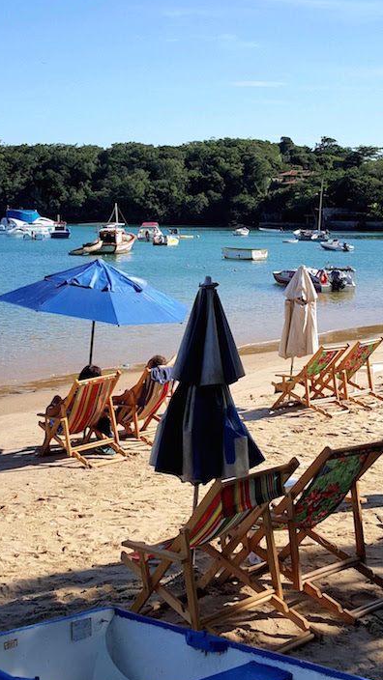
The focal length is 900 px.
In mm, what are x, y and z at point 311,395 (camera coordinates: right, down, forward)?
(1555, 717, 11647)

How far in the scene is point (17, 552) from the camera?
6086 mm

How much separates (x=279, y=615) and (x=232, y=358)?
1424mm

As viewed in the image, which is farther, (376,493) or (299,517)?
(376,493)

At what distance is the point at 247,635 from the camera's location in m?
4.75

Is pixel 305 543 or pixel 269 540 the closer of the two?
pixel 269 540

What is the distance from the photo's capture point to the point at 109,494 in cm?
761

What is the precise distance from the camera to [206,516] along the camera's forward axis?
4.51 m

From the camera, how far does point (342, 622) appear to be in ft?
15.8

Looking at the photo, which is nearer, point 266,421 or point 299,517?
point 299,517

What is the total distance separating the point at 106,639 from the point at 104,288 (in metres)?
5.43

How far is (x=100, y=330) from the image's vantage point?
73.8 ft

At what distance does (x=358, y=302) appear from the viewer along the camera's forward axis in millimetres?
33492

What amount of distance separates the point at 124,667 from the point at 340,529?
2.77m

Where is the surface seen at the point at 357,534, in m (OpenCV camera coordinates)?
(0.99, 1.16, 5.42)

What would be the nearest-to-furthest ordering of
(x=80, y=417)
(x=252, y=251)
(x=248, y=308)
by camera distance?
(x=80, y=417) → (x=248, y=308) → (x=252, y=251)

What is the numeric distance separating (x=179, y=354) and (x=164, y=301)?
417cm

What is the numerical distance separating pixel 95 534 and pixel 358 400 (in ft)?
19.1

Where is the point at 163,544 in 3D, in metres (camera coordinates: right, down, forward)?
(-0.16, 1.19, 5.31)

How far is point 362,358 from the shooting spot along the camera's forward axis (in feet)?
37.6

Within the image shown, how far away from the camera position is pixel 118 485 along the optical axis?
311 inches

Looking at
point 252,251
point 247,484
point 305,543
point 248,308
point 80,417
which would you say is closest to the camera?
point 247,484

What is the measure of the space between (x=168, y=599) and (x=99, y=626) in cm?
87
